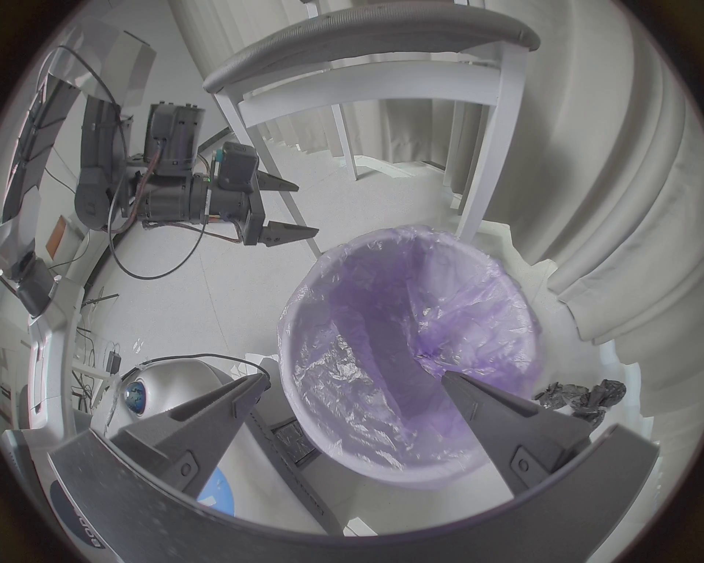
Question: If you stretched a string from pixel (241,223) straight to pixel (452,169), how long would it be?
Answer: 597 mm

Question: Can you see whether pixel (464,165) or pixel (241,223) is farther from the camera?
Answer: pixel (464,165)

Question: Pixel (377,250) or pixel (423,133), which one's closer?
Answer: pixel (377,250)

Question: Next: pixel (452,169) or pixel (255,427), which is closer to the camera?
Answer: pixel (255,427)

